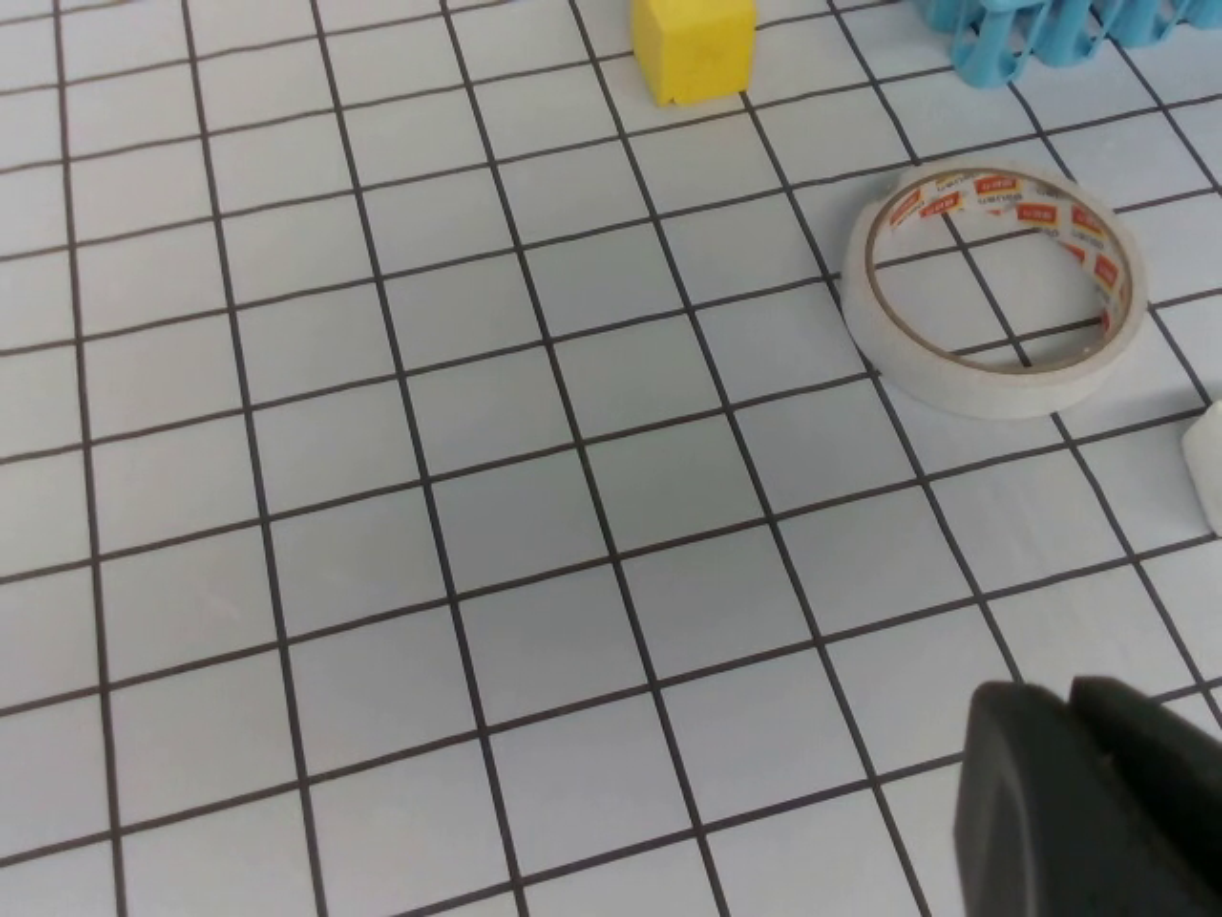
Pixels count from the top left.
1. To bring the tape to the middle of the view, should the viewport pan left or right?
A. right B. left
A
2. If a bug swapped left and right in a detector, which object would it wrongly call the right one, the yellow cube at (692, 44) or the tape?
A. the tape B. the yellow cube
B
